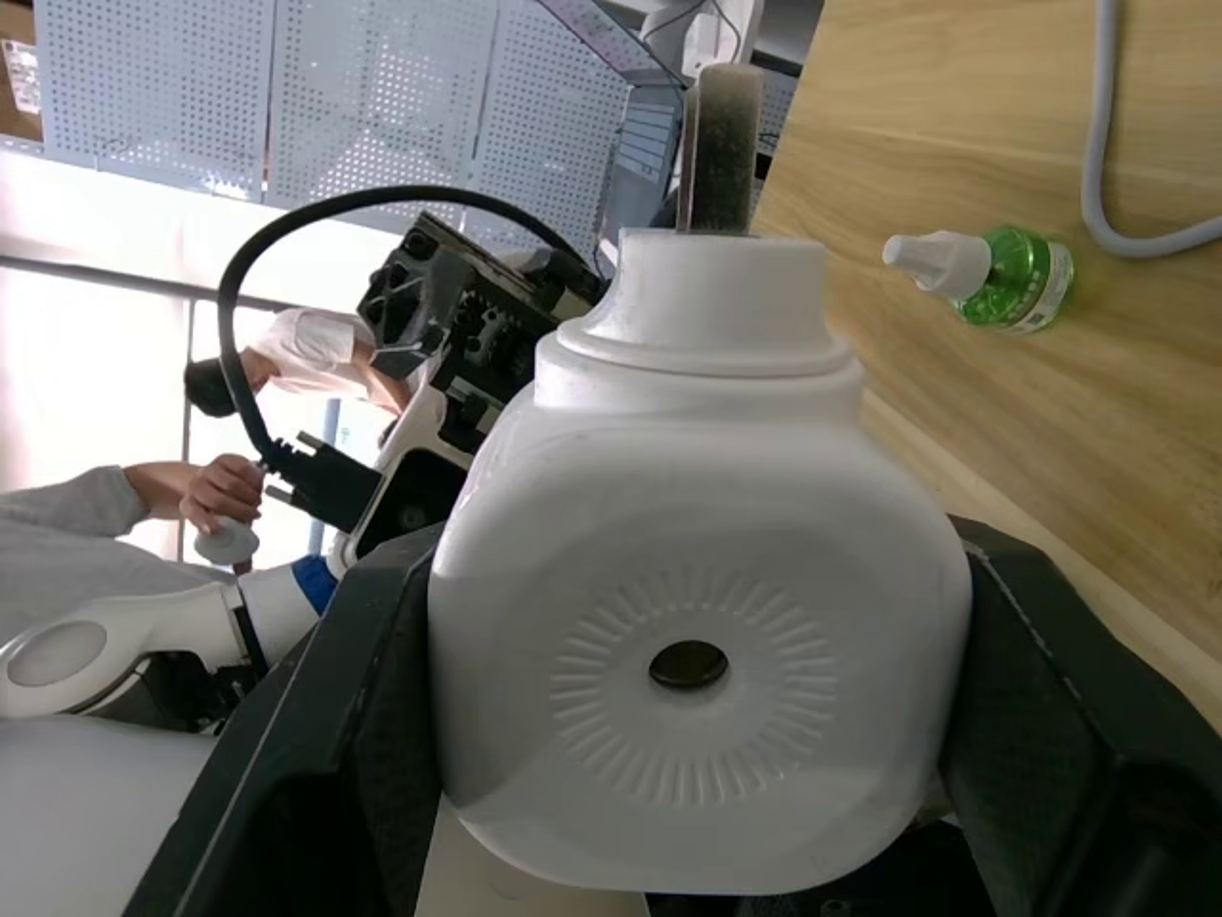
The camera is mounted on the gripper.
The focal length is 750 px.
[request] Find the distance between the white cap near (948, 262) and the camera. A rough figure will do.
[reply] Looks like 32 centimetres.
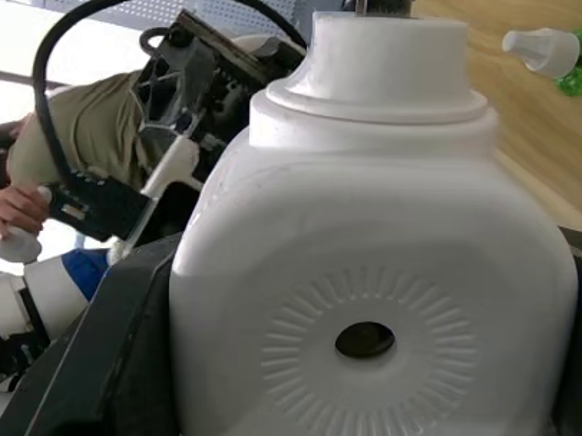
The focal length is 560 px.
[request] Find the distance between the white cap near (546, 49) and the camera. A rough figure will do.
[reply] Looks like 34 centimetres.
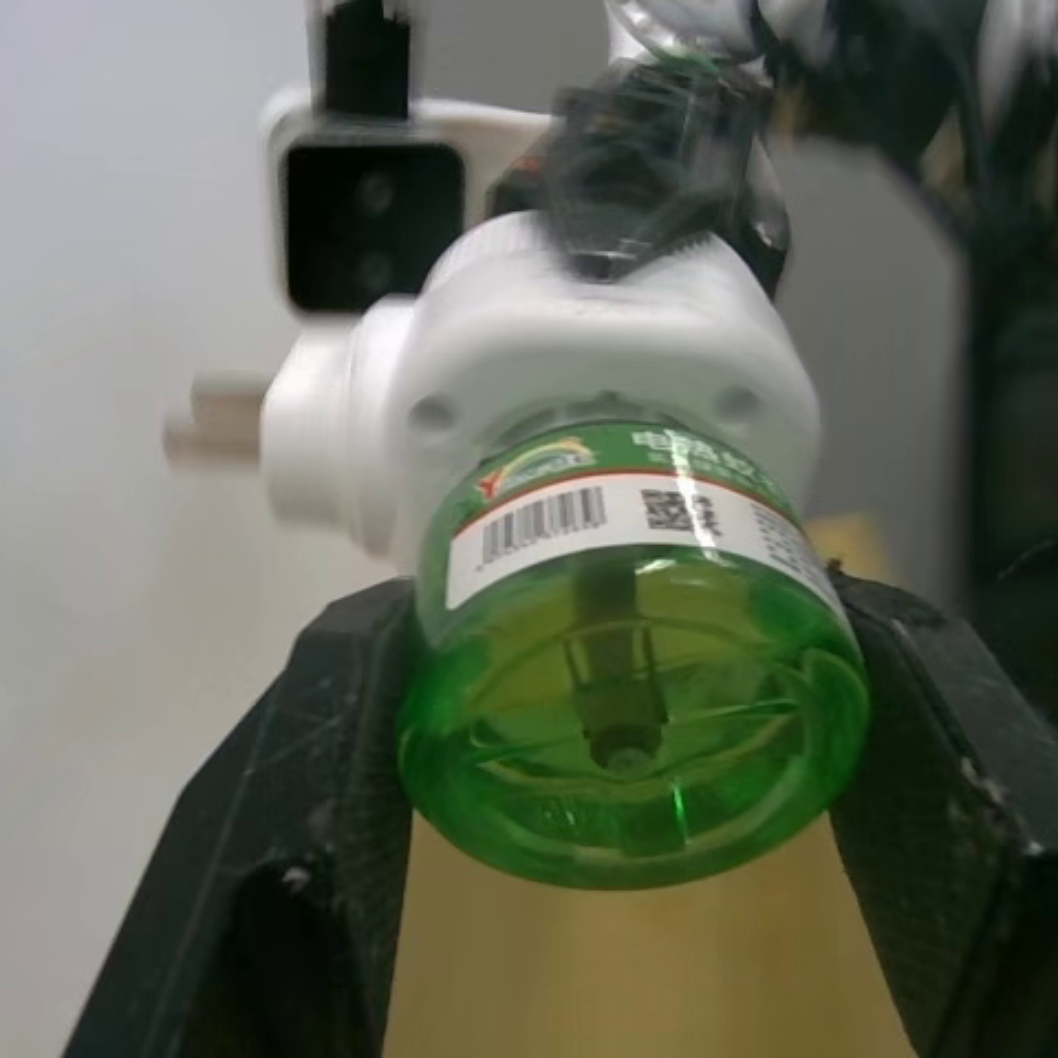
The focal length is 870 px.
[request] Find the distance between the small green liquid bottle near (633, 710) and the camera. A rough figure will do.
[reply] Looks like 8 centimetres.
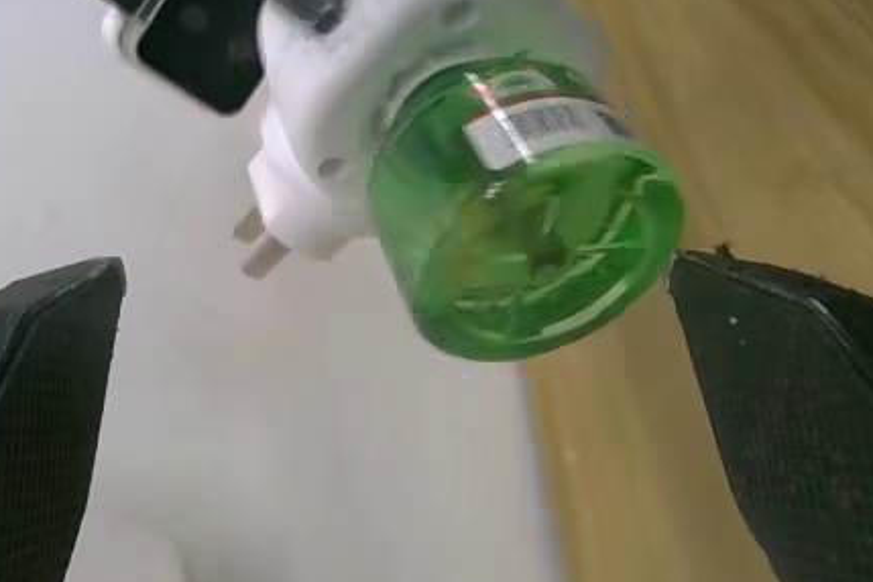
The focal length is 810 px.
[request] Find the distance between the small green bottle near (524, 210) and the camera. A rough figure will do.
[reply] Looks like 11 centimetres.
